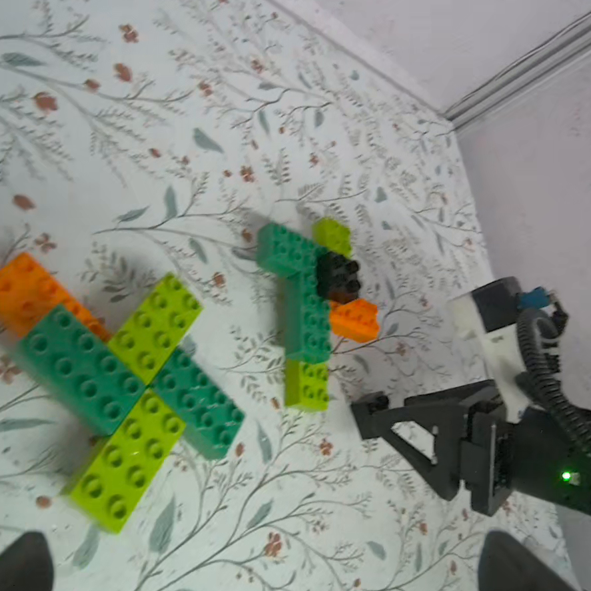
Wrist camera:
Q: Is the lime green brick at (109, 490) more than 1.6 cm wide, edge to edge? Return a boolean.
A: true
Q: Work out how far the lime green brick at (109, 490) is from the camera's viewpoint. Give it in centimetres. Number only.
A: 22.7
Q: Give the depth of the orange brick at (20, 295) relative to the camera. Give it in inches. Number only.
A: 9.5
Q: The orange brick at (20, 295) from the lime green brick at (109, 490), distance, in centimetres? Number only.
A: 10.8
